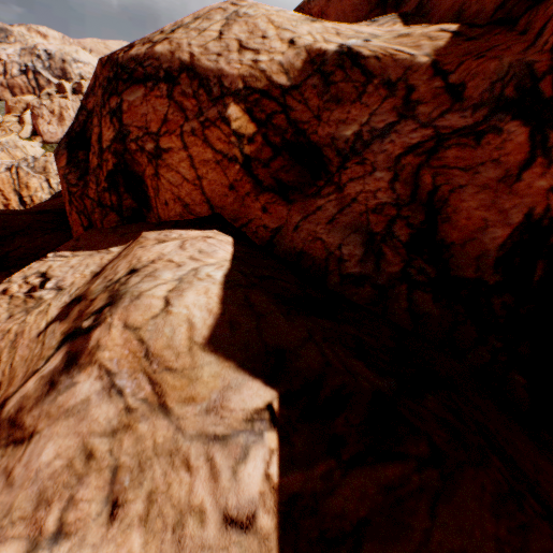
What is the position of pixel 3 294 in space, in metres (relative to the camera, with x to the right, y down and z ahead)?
(-6.69, 0.43, 8.08)

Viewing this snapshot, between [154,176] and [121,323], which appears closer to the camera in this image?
[121,323]

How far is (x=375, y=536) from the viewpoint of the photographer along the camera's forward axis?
3.78 metres

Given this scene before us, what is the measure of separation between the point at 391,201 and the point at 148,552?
7.29 meters

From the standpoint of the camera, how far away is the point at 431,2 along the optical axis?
500 inches

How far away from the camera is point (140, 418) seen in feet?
15.0

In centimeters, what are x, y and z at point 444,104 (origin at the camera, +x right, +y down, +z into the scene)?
(370, -384, 764)

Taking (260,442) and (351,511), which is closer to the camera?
(351,511)

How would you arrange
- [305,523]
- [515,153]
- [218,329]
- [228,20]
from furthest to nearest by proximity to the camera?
[228,20]
[515,153]
[218,329]
[305,523]

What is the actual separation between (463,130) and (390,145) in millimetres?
1451

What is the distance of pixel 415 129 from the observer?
7.76m

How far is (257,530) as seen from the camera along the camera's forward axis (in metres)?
3.76

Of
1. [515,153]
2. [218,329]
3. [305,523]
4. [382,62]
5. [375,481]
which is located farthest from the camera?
[382,62]

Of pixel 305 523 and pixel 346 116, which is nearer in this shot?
pixel 305 523

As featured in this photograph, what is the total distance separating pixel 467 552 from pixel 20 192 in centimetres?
4818

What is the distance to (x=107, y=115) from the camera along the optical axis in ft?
33.6

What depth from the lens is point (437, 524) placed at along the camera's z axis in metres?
3.88

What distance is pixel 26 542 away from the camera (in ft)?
12.3

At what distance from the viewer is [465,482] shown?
415 centimetres

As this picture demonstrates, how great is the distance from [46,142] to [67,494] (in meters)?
58.8

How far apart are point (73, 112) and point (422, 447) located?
62.3 meters

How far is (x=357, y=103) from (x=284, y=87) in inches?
77.6

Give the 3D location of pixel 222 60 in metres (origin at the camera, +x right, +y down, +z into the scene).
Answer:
(-1.46, -5.86, 8.88)
